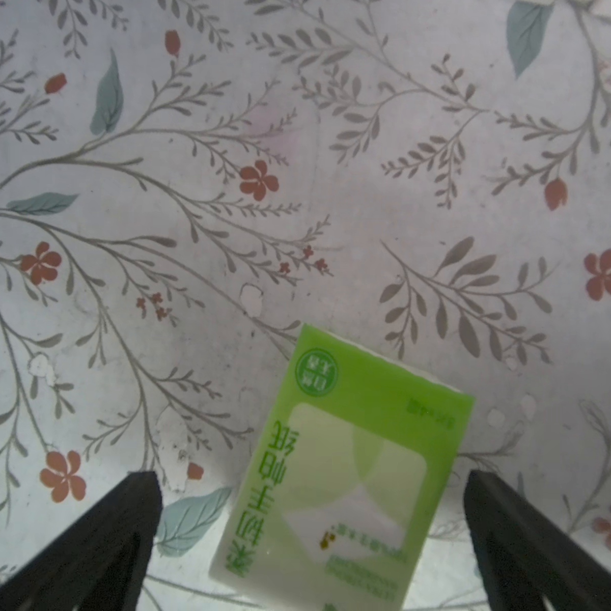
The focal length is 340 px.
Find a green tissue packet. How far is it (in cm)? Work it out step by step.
Position in the image: (327, 527)
Opposite edges: (254, 452), (431, 519)
Apparent size = sqrt((431 - 254)**2 + (519 - 452)**2) = 189 px
Physical size ~ 5.3 cm
Depth = focal length * physical size / apparent size = 340 * 5.3 / 189 = 9.5 cm
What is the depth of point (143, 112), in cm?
13.6
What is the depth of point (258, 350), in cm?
12.7
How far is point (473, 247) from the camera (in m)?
0.124
